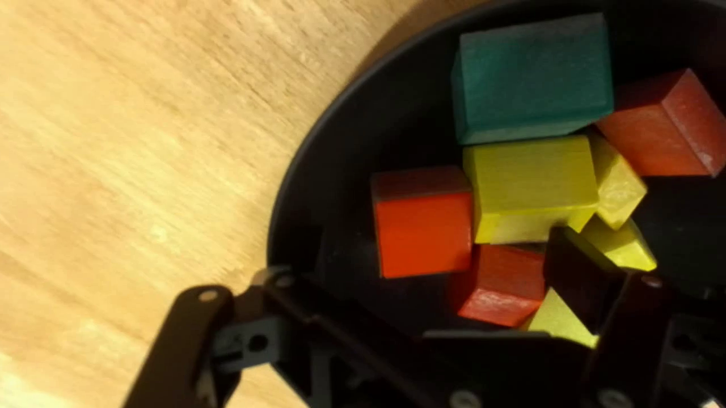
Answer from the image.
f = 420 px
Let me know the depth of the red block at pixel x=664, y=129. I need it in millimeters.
I'd say 131 mm.
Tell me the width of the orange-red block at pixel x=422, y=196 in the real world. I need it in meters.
0.035 m or so.
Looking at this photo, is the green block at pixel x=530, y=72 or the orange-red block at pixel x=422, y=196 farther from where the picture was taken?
the orange-red block
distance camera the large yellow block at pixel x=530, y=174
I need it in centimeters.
Around 14.2 cm.
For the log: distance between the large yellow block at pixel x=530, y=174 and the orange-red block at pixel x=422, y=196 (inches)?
Roughly 1.5 in.
